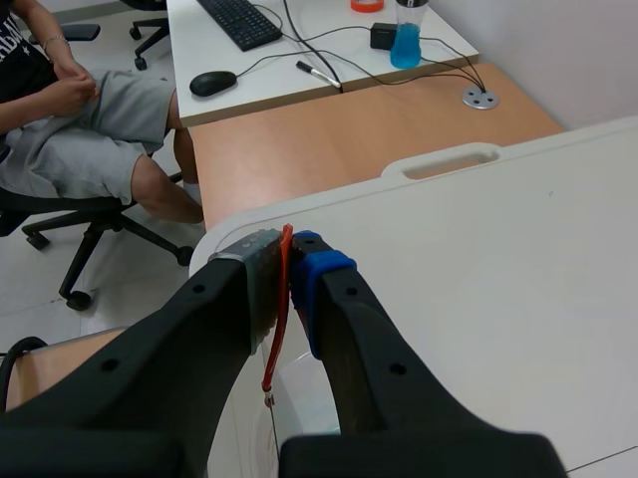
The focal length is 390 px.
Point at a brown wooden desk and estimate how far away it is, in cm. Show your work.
Pixel: (349, 140)
Edge pixels: (199, 178), (522, 90)
Size in the image = sqrt((522 - 199)^2 + (178 - 90)^2) = 335 px
Real size ≈ 68.2 cm
Depth = focal length * real size / size in the image = 390 * 68.2 / 335 = 79.4 cm
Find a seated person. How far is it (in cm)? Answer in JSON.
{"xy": [84, 129], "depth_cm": 100.1}
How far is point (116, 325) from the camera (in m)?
1.262
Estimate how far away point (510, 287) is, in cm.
32.1
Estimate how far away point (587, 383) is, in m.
0.274
